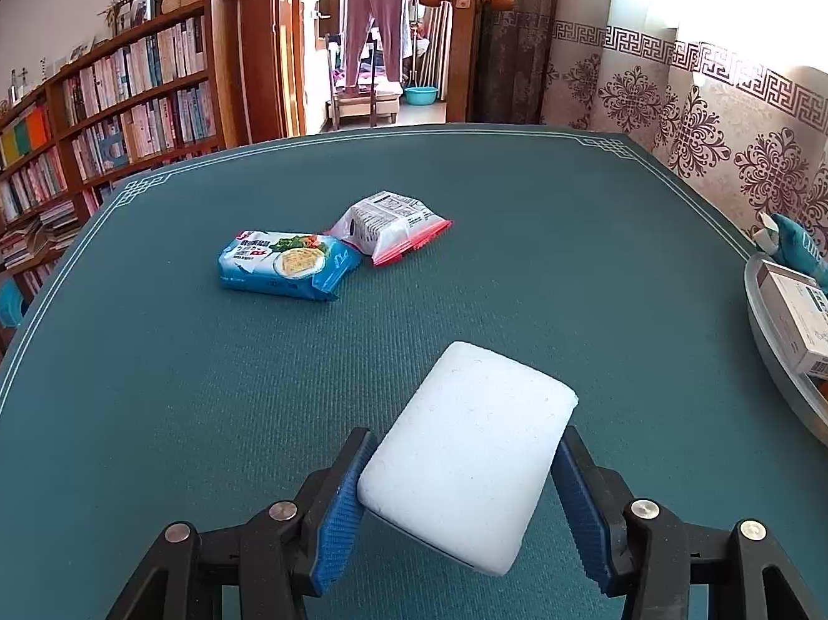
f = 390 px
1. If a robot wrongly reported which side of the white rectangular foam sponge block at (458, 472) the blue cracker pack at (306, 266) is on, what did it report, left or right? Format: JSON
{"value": "right"}
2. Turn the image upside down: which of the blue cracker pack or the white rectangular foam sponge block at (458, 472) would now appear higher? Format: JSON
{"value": "the white rectangular foam sponge block"}
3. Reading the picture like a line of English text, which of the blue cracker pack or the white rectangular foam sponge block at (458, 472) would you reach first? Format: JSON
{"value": "the blue cracker pack"}
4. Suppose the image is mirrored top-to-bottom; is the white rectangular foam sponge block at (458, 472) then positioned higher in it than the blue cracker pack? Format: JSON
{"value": "yes"}
